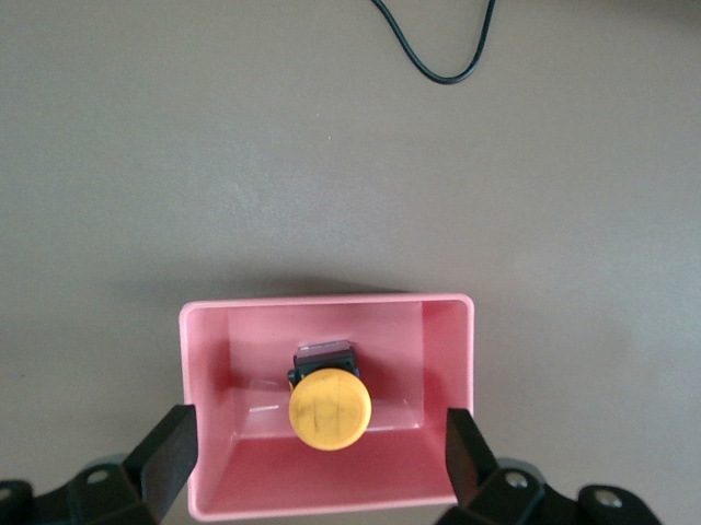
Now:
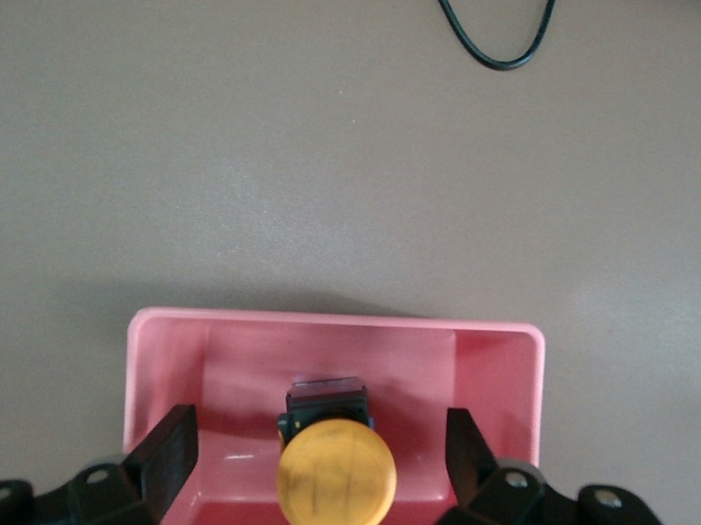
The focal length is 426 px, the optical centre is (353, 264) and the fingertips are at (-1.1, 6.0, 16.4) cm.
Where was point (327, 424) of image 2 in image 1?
[321, 372]
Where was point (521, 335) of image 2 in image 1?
[459, 302]
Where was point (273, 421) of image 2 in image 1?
[284, 375]
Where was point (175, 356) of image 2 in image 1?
[210, 333]
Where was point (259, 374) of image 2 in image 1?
[272, 341]
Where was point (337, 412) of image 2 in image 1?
[330, 365]
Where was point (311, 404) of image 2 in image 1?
[312, 361]
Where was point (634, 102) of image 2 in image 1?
[561, 101]
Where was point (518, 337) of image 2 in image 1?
[457, 303]
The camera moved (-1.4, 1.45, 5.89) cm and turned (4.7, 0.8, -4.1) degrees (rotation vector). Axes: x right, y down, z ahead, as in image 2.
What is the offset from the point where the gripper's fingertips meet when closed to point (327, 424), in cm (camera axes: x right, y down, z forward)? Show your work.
Same point in image 1: (321, 372)
Lens distortion: small
Corrected for the turn = (321, 372) rotated by (-4.7, -0.8, 4.1) degrees = (305, 407)
Shift in x = 305 - 327 = -22 px
Pixels from centre = 305 - 353 = -48 px
Depth = (focal length * move right - pixels from centre * move ahead) / shift = (426 * (-1.4) - (-48) * 5.89) / (-22) = (-596.4 - (-282.72)) / (-22) = -313.68 / (-22) = 14.3 cm
Right of the camera = (x - centre x) * depth / focal length = (327 - 353) * 14.3 / 426 = -0.9 cm
Down from the camera = (y - centre y) * depth / focal length = (424 - 264) * 14.3 / 426 = 5.4 cm
From the fingertips = (right, down, depth) - fingertips = (-0.9, 5.4, 14.3) - (-1.1, 6.0, 16.4) = (0.2, -0.6, -2.1) cm
If I closed now, would that point be between the fingertips? yes
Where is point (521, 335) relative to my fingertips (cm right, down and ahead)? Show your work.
Same point in image 1: (459, 302)
Lens distortion: small
Corrected for the turn = (459, 302) rotated by (-4.7, -0.8, 4.1) degrees = (450, 345)
Shift in x = 450 - 521 = -71 px
Pixels from centre = 450 - 353 = 97 px
Depth = (focal length * move right - pixels from centre * move ahead) / shift = (426 * (-1.4) - 97 * 5.89) / (-71) = (-596.4 - 571.33) / (-71) = -1167.73 / (-71) = 16.4 cm
Right of the camera = (x - centre x) * depth / focal length = (521 - 353) * 16.4 / 426 = 6.5 cm
Down from the camera = (y - centre y) * depth / focal length = (335 - 264) * 16.4 / 426 = 2.7 cm
From the fingertips = (right, down, depth) - fingertips = (6.5, 2.7, 16.4) - (-1.1, 6.0, 16.4) = (7.6, -3.3, 0.0) cm
If I closed now, would that point be between the fingertips? no
